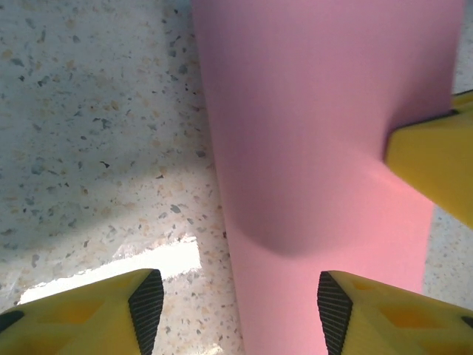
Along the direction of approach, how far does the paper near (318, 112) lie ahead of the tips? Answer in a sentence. For the fingertips to be even with the paper near (318, 112), the arm must advance 20 millimeters.
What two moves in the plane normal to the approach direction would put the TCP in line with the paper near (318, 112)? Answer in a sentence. To point right at the paper near (318, 112), I need to shift 23 millimeters right and 51 millimeters up.
